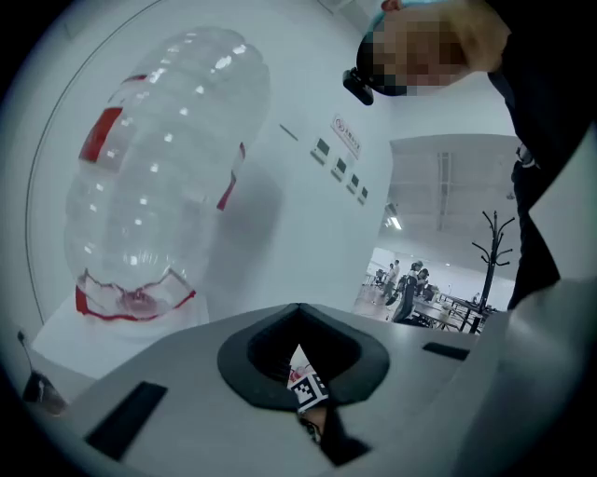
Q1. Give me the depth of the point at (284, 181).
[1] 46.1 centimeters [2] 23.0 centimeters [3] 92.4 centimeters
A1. 1

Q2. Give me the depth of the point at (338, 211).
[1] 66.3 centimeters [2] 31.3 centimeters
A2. 1

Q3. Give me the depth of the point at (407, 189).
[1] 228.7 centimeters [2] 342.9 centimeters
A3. 2

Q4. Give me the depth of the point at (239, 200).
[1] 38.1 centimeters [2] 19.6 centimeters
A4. 1

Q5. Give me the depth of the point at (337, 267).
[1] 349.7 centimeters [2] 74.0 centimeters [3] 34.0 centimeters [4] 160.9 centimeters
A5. 2

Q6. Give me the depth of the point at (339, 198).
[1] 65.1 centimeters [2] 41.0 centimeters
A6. 1

